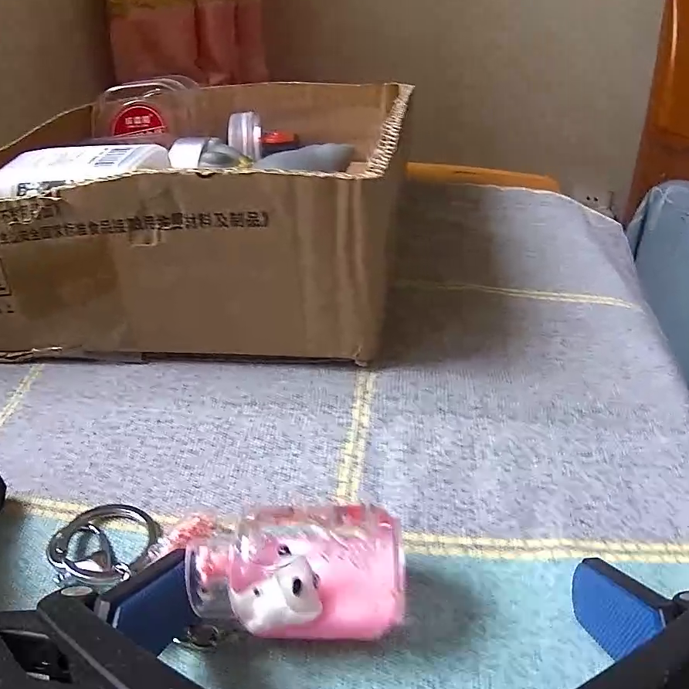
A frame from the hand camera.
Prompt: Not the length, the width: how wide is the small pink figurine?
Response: 1.1 in

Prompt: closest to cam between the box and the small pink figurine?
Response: the small pink figurine

